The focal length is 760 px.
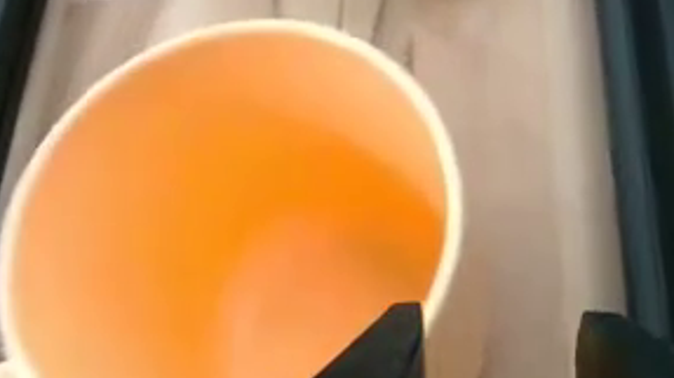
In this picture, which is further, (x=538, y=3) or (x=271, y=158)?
(x=538, y=3)

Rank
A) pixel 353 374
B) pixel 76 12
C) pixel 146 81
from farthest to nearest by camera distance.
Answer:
1. pixel 76 12
2. pixel 146 81
3. pixel 353 374

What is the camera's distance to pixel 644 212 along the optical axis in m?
0.219

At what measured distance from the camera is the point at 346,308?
203mm

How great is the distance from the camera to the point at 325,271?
8.13 inches

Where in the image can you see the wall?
(461,327)

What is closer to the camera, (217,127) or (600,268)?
(217,127)

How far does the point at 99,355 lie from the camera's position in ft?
0.501

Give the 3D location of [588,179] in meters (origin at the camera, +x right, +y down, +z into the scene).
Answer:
(0.080, -0.003, 0.234)

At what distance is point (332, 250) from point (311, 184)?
0.071 feet

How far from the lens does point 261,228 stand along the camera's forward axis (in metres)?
0.203

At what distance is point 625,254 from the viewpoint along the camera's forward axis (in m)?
0.217

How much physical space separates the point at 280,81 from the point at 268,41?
0.012 metres

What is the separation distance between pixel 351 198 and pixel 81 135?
0.071m

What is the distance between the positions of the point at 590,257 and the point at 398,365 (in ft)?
0.510

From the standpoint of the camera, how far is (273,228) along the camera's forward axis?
0.204m

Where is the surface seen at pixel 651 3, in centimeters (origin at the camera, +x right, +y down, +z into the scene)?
(11.1, -6.6, 25.7)

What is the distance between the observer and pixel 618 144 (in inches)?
9.12
